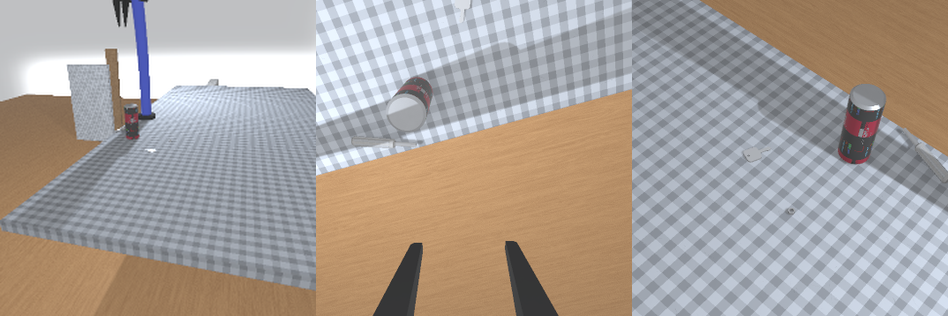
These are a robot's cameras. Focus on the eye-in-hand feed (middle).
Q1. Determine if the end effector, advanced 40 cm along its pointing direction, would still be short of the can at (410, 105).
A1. No

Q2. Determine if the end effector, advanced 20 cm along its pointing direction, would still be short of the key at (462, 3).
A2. Yes

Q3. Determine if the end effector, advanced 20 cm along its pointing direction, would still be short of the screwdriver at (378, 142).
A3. Yes

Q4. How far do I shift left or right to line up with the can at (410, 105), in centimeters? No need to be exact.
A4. left 7

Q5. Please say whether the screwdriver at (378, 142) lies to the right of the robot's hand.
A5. No

